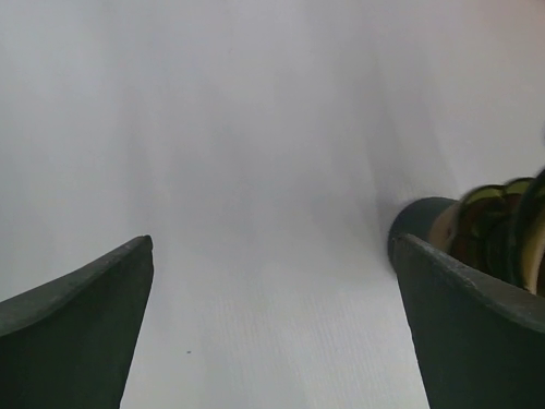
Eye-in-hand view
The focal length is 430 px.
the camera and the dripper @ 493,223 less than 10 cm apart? No
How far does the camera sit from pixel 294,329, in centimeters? 38.0 cm
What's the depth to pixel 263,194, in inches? 15.3 in
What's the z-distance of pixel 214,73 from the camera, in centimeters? 39.6 cm
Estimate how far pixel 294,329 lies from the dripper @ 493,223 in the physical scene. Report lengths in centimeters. 20.3 cm
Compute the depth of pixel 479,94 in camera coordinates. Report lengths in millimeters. 407 mm
